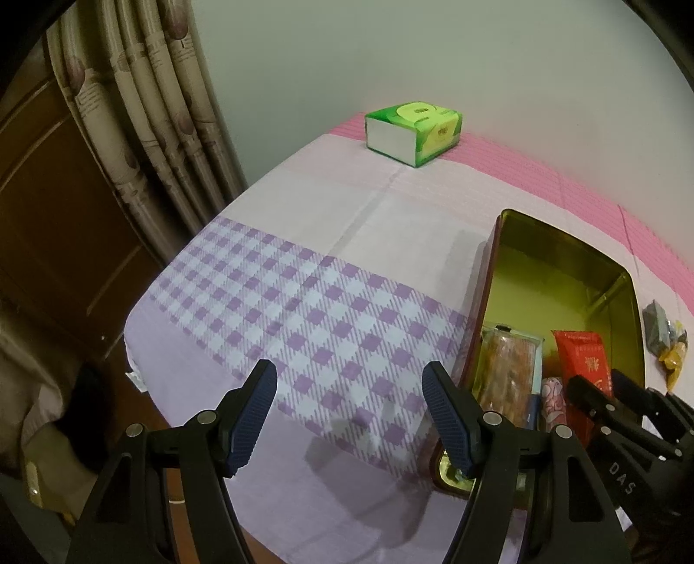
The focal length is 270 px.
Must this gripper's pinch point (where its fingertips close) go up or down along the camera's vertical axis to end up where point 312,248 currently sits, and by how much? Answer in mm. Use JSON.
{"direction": "up", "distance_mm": 79}

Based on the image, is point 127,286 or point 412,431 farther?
point 127,286

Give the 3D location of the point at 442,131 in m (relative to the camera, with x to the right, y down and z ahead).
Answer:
(0.139, -0.236, 0.322)

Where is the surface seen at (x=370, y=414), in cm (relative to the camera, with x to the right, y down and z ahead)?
(1.6, 8.5, 17.3)

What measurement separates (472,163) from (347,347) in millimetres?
339

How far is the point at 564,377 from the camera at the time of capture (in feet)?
0.465

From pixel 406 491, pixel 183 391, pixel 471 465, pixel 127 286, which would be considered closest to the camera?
pixel 471 465

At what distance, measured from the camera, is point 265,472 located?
15.4 centimetres

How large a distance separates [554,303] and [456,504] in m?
0.201

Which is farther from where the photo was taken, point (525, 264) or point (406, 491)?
point (525, 264)

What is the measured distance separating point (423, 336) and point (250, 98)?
0.790 meters

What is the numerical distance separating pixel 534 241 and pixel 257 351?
0.281 metres

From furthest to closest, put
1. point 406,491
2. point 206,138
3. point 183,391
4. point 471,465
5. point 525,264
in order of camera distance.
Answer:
1. point 206,138
2. point 525,264
3. point 183,391
4. point 406,491
5. point 471,465

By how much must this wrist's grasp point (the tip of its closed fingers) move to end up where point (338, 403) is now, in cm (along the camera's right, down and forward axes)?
(-0.6, 4.4, 4.8)

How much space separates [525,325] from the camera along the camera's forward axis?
197 millimetres

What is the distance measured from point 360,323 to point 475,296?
10.4 centimetres

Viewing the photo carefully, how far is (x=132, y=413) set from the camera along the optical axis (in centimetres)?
66.8

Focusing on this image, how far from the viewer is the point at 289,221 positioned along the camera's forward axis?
289 mm

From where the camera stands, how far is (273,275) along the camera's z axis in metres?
0.247

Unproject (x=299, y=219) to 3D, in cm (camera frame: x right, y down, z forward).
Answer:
(-5.4, -8.3, 28.9)

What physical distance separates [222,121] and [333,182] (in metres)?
0.716

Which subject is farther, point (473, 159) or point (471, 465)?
point (473, 159)

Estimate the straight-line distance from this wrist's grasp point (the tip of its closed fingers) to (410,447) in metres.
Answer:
0.087

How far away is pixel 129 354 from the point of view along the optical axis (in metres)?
0.219

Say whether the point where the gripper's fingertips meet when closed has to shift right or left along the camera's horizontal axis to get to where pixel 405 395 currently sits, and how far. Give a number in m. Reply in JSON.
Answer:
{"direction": "right", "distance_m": 0.042}

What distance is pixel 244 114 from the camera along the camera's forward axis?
0.650m

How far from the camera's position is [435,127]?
306 mm
